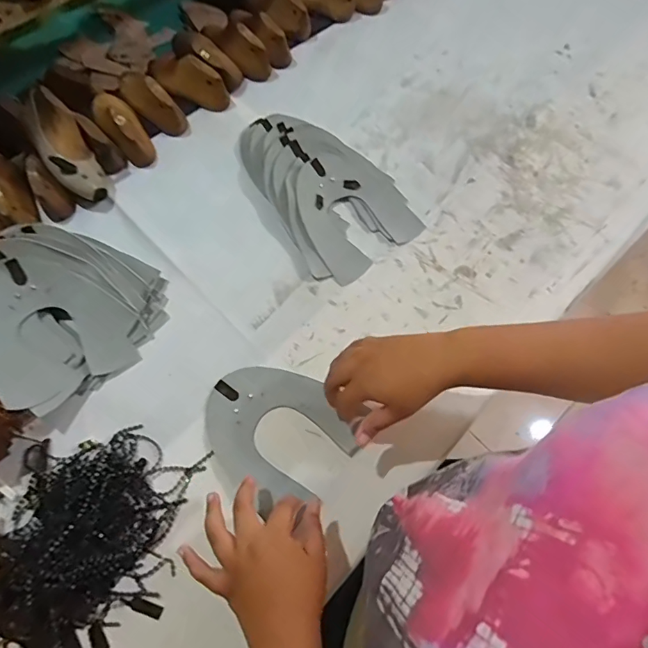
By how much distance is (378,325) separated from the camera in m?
0.547

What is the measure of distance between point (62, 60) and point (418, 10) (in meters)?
0.690

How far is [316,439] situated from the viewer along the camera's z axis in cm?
48.9

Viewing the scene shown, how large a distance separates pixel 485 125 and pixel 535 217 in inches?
7.15

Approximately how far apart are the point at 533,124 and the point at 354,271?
1.217 ft

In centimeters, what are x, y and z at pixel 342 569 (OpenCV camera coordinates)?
(1.8, 24.1, 44.4)

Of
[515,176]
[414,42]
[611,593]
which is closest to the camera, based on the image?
[611,593]

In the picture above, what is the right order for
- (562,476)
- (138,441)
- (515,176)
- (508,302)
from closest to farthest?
(562,476)
(138,441)
(508,302)
(515,176)

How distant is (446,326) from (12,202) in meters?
0.550

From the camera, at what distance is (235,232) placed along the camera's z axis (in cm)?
59.6

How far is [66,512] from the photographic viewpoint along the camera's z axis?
0.430m

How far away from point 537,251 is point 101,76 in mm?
849

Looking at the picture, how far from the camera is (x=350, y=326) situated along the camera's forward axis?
54.6 cm

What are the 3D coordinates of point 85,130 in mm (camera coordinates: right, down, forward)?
(-308, -250, 584)

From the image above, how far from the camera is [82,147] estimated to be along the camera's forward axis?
1.904 ft

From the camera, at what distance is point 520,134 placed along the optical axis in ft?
2.188

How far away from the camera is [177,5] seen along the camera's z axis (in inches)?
38.60

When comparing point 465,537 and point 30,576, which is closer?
point 465,537

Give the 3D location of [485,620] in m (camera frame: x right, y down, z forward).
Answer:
(0.065, 0.119, 0.182)

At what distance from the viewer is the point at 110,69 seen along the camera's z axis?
874 mm

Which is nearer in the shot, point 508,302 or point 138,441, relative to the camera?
point 138,441

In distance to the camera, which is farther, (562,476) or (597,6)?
(597,6)

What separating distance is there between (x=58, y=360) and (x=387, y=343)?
361 millimetres
